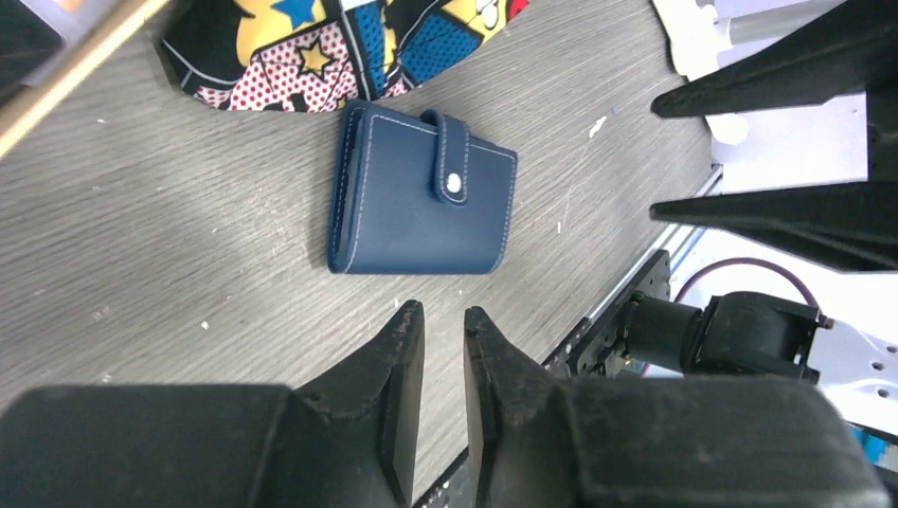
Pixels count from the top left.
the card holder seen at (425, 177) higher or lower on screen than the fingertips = higher
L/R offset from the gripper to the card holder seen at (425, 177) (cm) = left: 0.9
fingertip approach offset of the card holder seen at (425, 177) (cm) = 8.6
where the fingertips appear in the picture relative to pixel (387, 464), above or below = above
